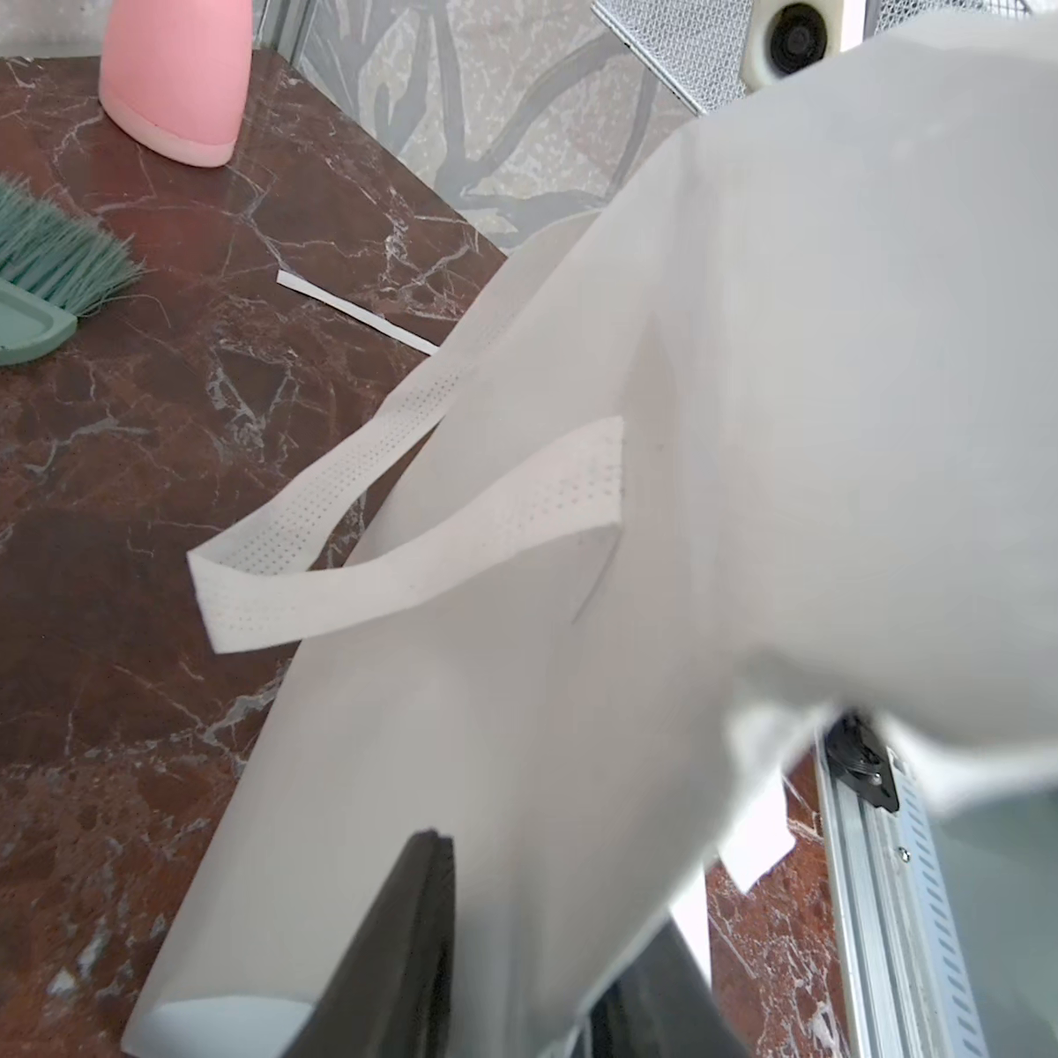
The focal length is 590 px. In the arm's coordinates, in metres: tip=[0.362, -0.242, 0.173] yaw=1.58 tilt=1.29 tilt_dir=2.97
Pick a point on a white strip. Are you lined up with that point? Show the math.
White strip: at (301, 284)
Where the gripper would land, going straight down: (263, 1007)
Offset right in the picture ≈ -0.086 m (measured in the arm's xy plane; from this camera angle, the point appears right of the landing spot)
Offset up in the picture ≈ 0.373 m
Picture right, in the arm's axes = (cos(yaw), sin(yaw)) = (cos(1.58), sin(1.58)) = (-0.009, 1.000)
Picture up, in the arm's axes = (-sin(yaw), cos(yaw)) = (-1.000, -0.009)
Move = offset right * picture right + offset up * picture up = -0.086 * (-0.009, 1.000) + 0.373 * (-1.000, -0.009) = (-0.372, -0.089) m
New position = tip + move = (0.362, -0.242) + (-0.372, -0.089) = (-0.010, -0.331) m
Length of the move = sqrt((-0.372)^2 + (-0.089)^2) = 0.382 m
Lined up (within 0.02 m)? 0.382 >= 0.02, so no
